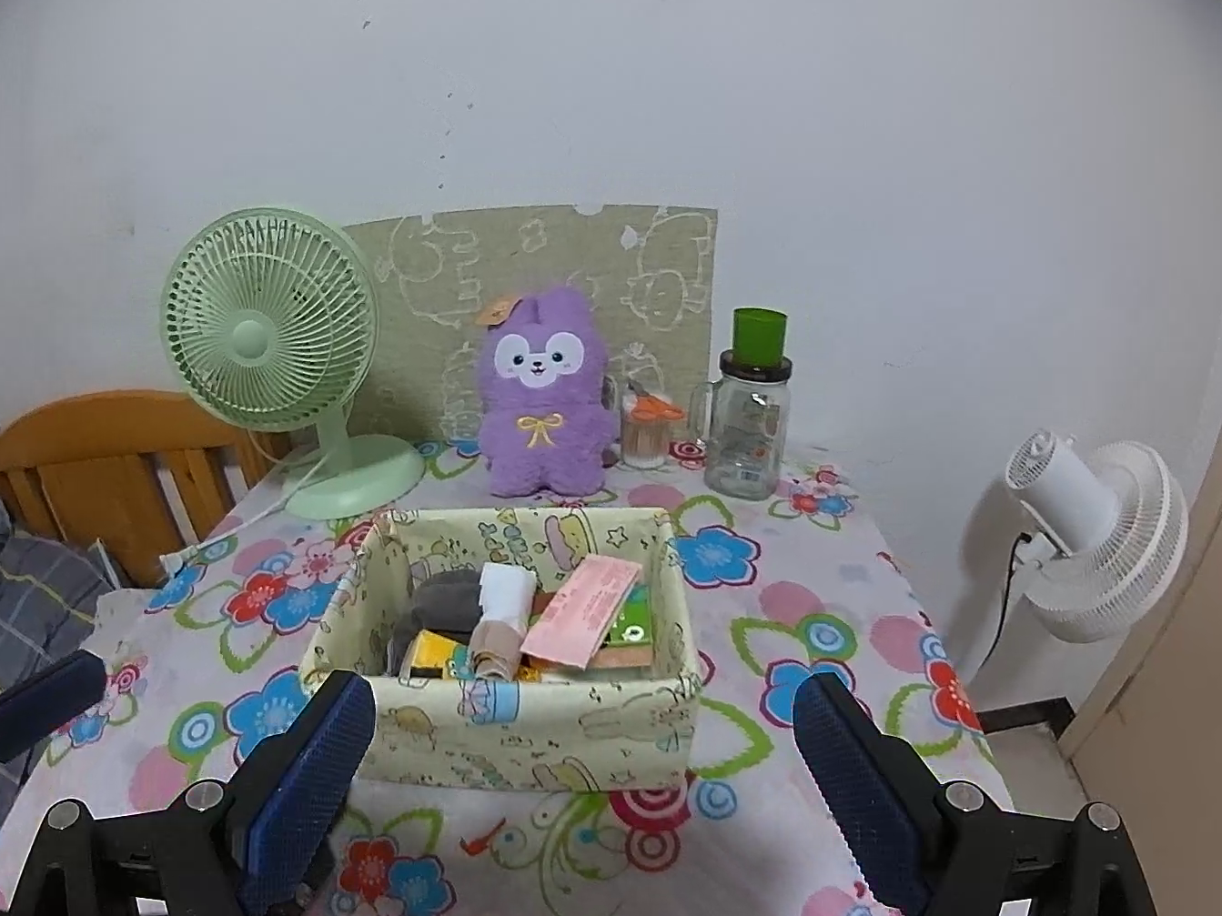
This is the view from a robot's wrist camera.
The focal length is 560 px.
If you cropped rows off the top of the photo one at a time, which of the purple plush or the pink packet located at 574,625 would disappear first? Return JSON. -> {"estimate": "the purple plush"}
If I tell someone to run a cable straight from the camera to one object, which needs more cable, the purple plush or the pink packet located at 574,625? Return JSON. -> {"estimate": "the purple plush"}
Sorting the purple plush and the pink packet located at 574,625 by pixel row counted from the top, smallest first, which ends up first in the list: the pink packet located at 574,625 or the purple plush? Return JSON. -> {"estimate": "the purple plush"}
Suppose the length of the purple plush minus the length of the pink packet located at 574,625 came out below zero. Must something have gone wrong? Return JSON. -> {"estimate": "yes"}
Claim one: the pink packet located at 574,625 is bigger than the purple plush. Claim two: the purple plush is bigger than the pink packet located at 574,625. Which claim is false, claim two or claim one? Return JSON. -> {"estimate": "claim one"}
